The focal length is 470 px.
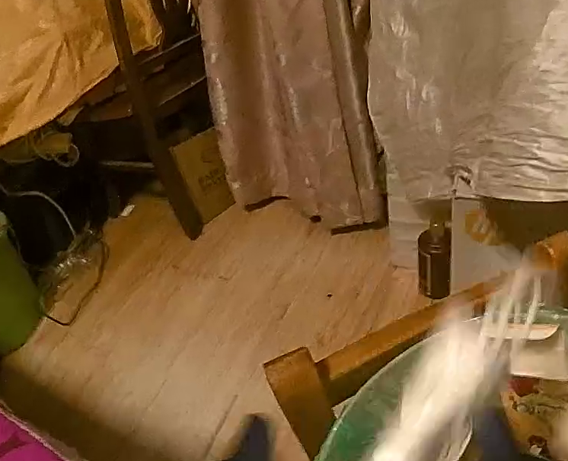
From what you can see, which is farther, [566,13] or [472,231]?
[472,231]

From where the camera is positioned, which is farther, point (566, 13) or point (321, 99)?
point (321, 99)

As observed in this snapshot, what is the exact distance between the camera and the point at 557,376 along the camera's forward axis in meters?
0.229

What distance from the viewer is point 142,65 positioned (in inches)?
44.37

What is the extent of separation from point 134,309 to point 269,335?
41.2cm

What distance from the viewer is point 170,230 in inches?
56.32

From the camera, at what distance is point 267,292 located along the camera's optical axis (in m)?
1.129

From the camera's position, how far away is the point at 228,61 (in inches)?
44.65

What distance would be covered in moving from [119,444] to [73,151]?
2.853ft

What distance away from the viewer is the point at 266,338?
101.7 cm

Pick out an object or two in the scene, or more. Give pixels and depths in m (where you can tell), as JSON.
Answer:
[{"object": "blurred white wrapper", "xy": [420, 440]}, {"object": "dark chair", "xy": [146, 36], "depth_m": 1.098}]

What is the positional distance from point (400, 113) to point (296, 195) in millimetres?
536

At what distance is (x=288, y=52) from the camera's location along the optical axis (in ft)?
3.331

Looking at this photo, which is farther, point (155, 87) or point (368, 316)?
point (155, 87)

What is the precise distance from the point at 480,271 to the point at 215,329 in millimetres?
659

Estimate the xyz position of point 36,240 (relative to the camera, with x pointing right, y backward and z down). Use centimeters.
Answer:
(-76.9, -130.3, -0.2)

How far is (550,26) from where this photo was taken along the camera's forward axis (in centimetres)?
31.9

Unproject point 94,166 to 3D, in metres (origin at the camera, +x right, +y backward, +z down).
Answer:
(-0.614, -1.411, -0.222)
